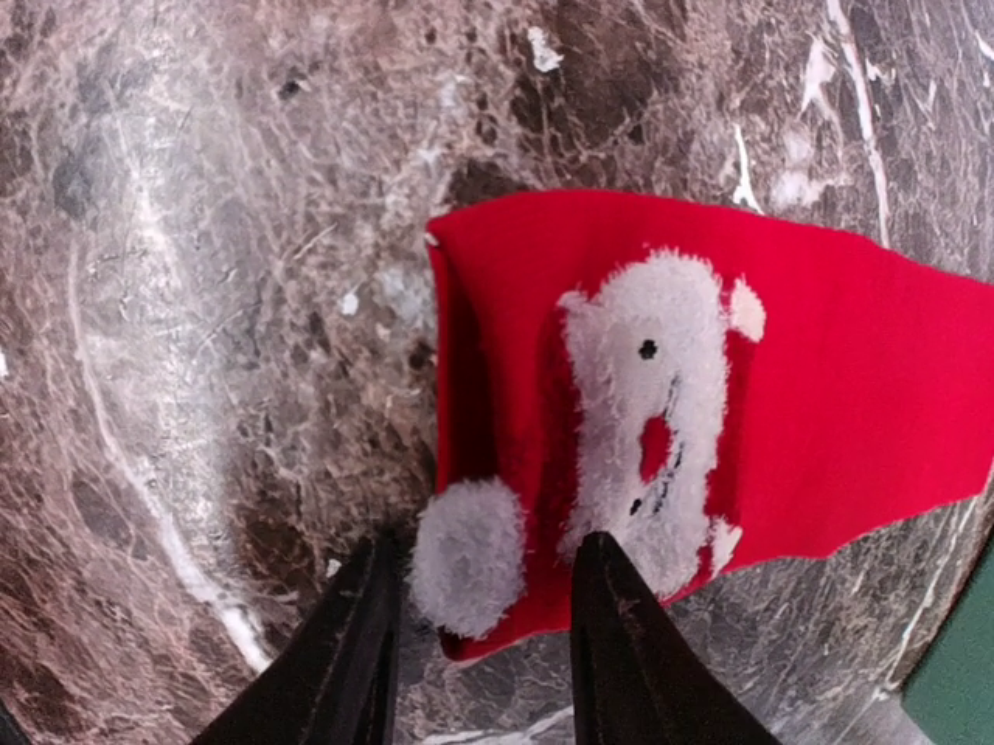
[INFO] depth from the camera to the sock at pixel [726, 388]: 89 millimeters
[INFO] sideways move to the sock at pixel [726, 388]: 43 millimeters to the right
